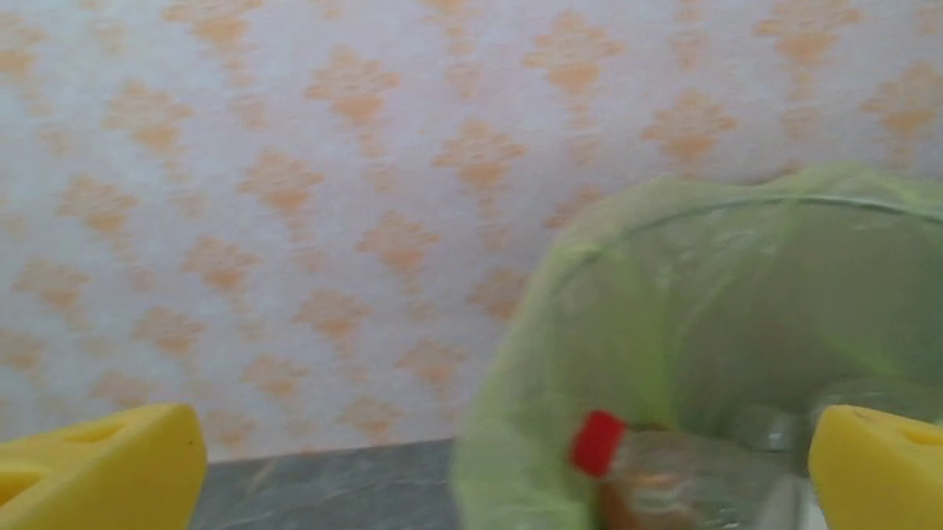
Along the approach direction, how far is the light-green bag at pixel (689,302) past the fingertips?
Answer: The light-green bag at pixel (689,302): 22.9 centimeters.
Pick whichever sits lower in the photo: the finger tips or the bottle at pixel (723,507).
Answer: The bottle at pixel (723,507) is lower in the photo.
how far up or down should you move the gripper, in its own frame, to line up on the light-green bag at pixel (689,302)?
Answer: It's 13.7 centimeters down in the gripper's frame.
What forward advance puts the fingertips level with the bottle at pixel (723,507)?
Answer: Something like 12.4 centimeters.
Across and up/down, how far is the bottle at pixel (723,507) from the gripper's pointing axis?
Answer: Shift 10.1 centimeters right and 17.9 centimeters down.
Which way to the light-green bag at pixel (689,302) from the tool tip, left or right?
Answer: Pretty sure it's right.
